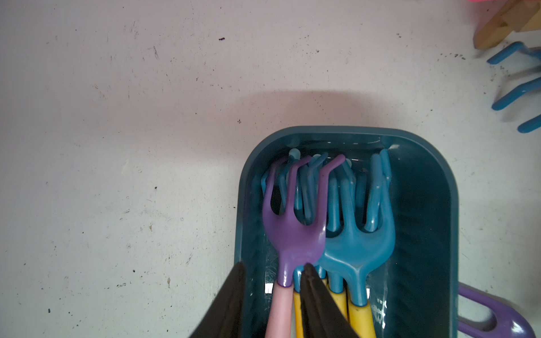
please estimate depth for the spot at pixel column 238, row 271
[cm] Around 8.6 centimeters
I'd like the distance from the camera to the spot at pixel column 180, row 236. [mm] Around 223 millimeters
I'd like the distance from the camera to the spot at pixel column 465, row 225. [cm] Around 19.7 centimeters
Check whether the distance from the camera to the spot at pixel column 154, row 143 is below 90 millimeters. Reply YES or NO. NO
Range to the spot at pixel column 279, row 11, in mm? Around 220 millimeters
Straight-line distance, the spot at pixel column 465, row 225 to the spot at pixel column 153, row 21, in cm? Around 41.7 centimeters
